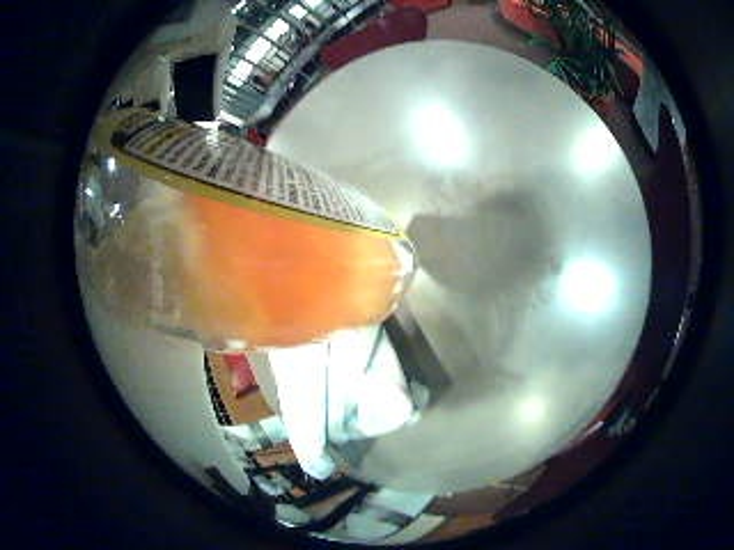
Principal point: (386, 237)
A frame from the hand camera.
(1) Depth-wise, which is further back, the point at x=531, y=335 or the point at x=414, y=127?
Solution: The point at x=414, y=127
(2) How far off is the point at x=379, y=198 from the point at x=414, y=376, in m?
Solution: Around 0.182m
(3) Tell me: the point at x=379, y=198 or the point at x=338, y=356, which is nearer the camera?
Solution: The point at x=338, y=356
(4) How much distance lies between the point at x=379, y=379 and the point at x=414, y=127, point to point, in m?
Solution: Around 0.250m
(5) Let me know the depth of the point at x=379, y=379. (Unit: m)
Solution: Around 0.116m
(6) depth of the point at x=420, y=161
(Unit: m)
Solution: Around 0.166m
